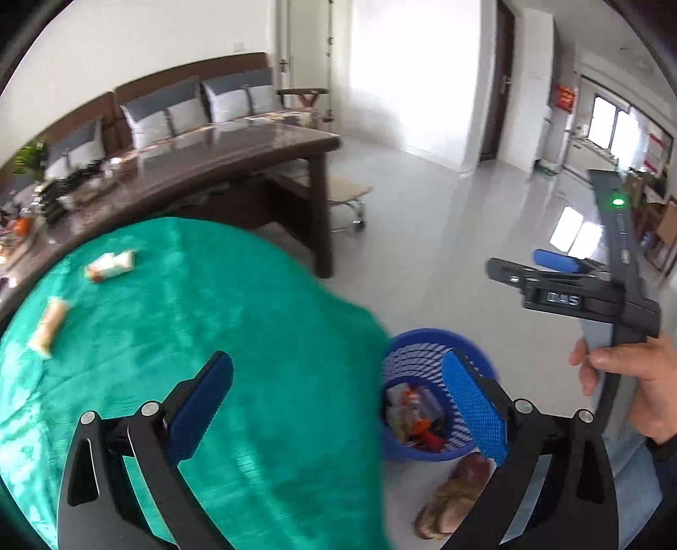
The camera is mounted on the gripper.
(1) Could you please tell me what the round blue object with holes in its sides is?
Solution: A plastic waste basket
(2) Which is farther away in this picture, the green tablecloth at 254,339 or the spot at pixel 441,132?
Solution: spot at pixel 441,132
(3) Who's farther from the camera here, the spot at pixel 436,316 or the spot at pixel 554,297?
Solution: spot at pixel 436,316
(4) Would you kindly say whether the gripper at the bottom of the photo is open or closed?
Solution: The gripper is open, with its two jaws spread apart.
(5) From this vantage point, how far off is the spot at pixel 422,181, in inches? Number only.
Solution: 65.4
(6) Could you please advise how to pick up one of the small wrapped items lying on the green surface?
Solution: Grip it gently across its narrow middle and lift it straight up, taking care not to drag the cloth.
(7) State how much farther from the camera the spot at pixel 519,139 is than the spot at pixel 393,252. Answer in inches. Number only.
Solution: 45.8
